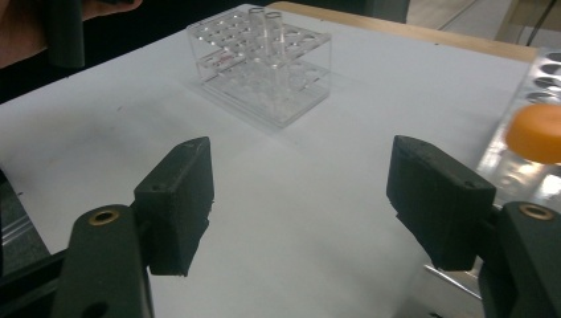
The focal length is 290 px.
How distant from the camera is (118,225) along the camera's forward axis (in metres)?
0.064

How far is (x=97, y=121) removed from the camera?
1.127ft

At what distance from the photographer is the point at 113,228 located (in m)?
0.064

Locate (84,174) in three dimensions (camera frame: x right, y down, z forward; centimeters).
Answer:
(-19.2, 1.5, 28.0)

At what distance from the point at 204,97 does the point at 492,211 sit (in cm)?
33.9

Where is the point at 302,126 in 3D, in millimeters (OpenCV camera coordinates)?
(23, -34, 306)

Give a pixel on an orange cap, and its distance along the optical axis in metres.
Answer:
[537,133], 0.092 metres

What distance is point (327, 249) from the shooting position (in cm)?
20.5

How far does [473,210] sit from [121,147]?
0.319 m

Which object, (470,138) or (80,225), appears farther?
(470,138)

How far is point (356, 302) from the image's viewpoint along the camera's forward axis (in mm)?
178

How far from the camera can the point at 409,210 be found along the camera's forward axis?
0.300 ft

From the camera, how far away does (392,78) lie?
0.358 meters

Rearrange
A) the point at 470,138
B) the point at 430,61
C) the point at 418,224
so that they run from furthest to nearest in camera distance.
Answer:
1. the point at 430,61
2. the point at 470,138
3. the point at 418,224

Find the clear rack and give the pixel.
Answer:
(265, 62)

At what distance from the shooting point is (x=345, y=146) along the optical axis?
27.9 centimetres

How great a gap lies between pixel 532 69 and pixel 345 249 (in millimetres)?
196

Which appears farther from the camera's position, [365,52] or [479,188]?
[365,52]

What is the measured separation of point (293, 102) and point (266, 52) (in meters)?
0.068
